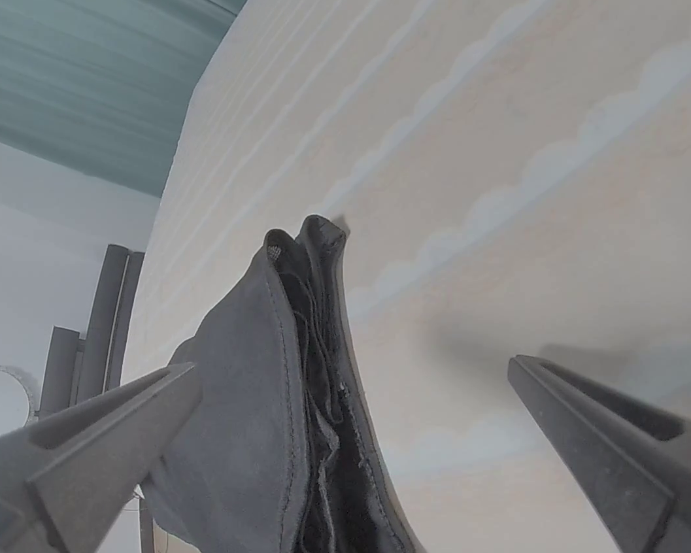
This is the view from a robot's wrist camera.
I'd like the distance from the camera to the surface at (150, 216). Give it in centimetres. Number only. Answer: 227
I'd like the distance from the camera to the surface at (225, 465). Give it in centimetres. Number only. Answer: 22
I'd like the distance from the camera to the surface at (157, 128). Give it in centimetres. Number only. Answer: 174
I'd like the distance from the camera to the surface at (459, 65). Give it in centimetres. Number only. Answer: 14
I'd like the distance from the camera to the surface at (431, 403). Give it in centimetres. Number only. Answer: 13
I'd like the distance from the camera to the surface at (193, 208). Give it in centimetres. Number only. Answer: 54
